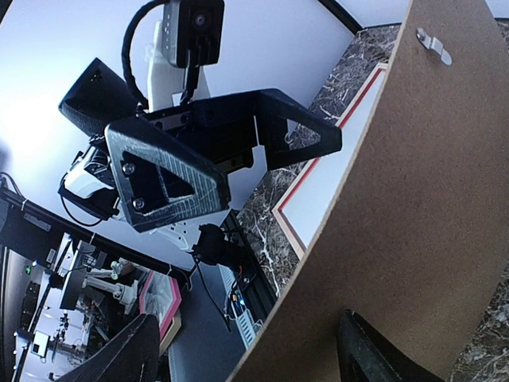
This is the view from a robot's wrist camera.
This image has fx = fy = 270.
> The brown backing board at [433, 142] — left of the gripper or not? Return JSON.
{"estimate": false}
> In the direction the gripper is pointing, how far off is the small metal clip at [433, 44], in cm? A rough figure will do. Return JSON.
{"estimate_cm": 6}
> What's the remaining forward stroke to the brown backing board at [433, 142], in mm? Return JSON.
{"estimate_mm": 42}
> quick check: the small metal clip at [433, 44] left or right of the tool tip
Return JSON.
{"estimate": "right"}
